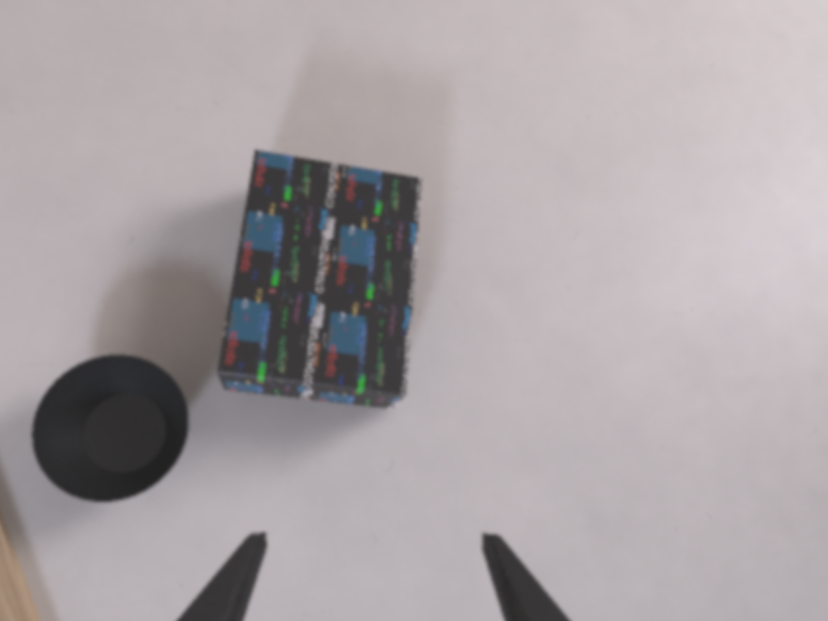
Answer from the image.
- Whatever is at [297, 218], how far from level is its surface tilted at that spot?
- 0°
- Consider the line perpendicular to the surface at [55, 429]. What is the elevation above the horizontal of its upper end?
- 31°
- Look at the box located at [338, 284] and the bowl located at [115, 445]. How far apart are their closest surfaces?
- 21 mm
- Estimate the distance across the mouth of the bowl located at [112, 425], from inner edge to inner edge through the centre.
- 78 mm
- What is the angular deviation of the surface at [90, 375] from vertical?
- 29°
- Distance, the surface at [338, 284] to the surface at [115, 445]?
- 159 mm
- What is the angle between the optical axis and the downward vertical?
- 23°
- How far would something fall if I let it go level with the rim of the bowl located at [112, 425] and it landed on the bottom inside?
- 27 mm
